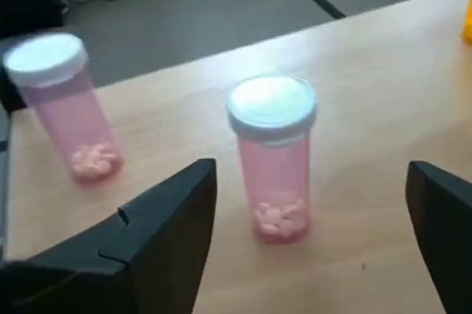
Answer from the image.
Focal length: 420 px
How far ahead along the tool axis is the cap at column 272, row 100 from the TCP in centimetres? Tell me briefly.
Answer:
About 2 centimetres along the axis.
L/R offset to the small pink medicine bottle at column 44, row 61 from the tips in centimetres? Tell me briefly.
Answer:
Should be 9 centimetres left.
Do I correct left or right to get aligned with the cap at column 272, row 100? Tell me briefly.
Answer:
The cap at column 272, row 100? left.
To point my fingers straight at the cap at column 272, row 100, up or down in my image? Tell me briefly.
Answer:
Up, in the camera frame.
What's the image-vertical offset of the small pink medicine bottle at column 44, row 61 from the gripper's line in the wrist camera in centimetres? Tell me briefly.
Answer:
Target offset 2 centimetres up.
